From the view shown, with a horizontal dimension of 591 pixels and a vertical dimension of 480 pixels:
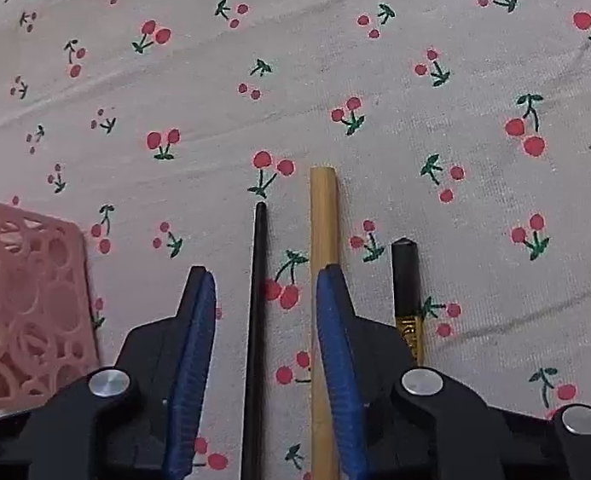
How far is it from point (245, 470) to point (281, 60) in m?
0.133

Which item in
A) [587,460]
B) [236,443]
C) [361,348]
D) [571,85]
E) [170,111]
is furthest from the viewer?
[170,111]

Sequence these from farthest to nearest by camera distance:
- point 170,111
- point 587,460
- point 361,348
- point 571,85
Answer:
point 170,111
point 571,85
point 361,348
point 587,460

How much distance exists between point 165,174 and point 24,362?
8.1 centimetres

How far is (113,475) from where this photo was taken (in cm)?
6.9

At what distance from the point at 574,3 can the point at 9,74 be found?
239mm

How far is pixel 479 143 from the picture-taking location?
5.63 inches

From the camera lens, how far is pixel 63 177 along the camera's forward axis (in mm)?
197

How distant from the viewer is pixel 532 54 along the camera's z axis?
139 millimetres

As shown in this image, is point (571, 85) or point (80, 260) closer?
point (571, 85)

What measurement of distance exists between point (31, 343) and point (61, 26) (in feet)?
0.455

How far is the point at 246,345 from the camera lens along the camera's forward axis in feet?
0.532

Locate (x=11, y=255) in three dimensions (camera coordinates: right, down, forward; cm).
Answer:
(-9.1, 0.8, 15.3)

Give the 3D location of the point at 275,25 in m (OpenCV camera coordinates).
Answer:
(-0.006, -0.073, 0.168)

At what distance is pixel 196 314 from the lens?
102 mm

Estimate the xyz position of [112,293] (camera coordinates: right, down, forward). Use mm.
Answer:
(-66, 21, 183)

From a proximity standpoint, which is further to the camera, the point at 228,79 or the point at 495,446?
the point at 228,79

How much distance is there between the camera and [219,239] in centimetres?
16.9

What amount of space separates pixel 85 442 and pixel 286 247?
10.0cm

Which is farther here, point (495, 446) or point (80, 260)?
point (80, 260)

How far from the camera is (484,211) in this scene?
14.1 centimetres

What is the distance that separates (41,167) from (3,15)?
90mm

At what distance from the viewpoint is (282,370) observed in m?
0.157
